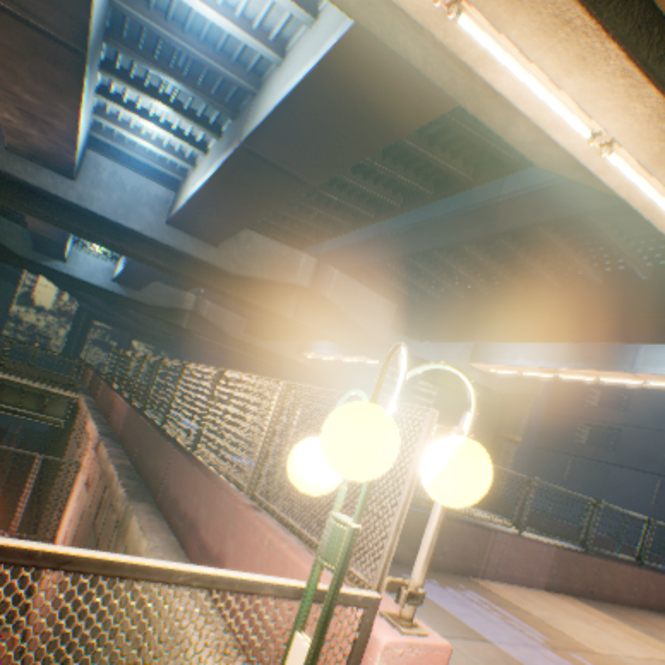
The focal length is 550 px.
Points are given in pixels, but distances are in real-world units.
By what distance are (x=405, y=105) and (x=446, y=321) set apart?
14581mm

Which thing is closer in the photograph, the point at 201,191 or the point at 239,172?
the point at 239,172

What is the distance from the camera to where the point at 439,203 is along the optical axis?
21.0 m

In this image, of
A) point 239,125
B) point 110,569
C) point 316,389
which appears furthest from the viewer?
point 239,125

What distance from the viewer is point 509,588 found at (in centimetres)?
954

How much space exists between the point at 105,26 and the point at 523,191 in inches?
446

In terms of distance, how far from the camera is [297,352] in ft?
177

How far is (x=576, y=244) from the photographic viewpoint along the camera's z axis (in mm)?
16188

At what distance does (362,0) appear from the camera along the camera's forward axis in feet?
23.7

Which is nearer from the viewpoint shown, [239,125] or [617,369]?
[239,125]

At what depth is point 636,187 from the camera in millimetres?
7294

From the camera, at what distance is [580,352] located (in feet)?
77.1

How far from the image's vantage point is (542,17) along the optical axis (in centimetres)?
553

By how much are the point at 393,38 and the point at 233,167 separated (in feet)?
29.3

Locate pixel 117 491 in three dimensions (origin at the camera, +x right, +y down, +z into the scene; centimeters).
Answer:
(-338, 258, 891)

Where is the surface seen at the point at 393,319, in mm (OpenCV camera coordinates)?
(3230, -520, 28196)

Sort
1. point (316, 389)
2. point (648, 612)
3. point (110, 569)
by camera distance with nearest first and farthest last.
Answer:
1. point (110, 569)
2. point (316, 389)
3. point (648, 612)

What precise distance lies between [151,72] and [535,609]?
15.7 m

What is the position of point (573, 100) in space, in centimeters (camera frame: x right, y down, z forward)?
(272, -255, 632)

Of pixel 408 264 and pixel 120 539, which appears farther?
pixel 408 264

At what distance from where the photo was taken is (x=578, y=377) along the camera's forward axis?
24.2 m

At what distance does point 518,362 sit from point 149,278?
25669 mm

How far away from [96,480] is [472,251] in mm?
13657
